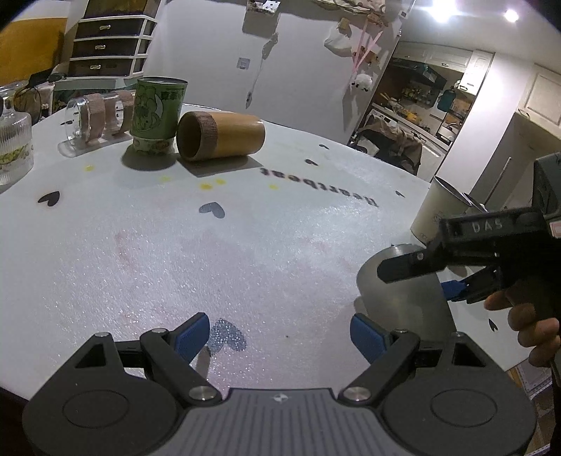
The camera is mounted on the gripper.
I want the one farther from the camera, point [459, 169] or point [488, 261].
point [459, 169]
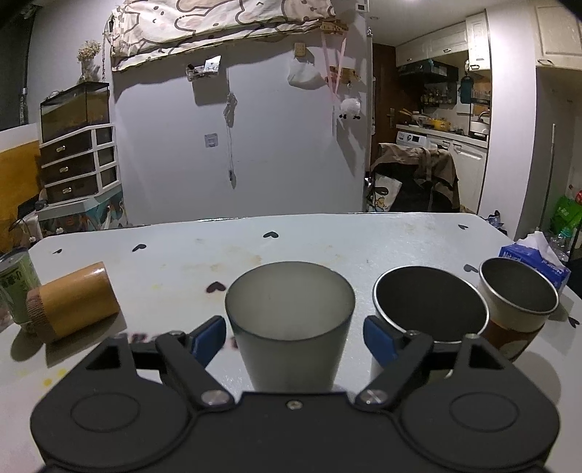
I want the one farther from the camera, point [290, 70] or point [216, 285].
point [290, 70]
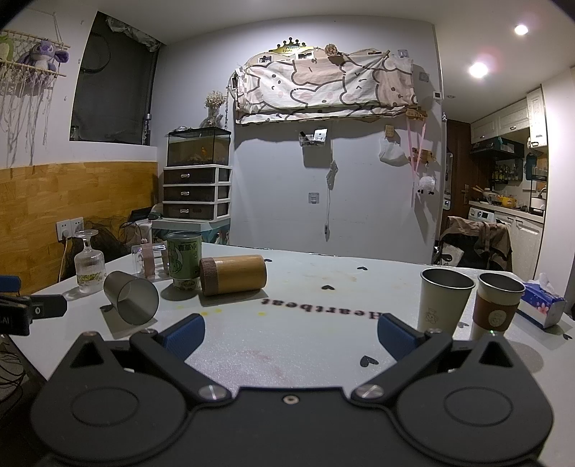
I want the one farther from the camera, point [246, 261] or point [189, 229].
point [189, 229]
